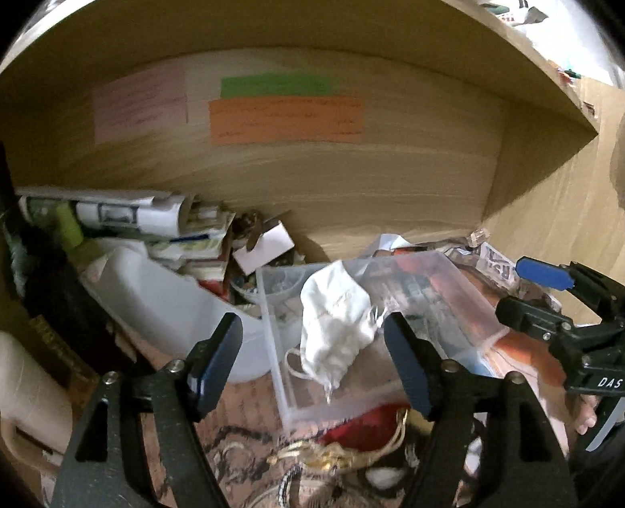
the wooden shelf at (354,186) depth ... 35.9cm
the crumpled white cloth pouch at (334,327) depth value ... 23.4cm
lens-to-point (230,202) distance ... 32.9cm
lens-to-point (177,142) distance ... 26.0cm
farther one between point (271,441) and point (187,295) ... point (187,295)
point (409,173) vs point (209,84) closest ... point (209,84)
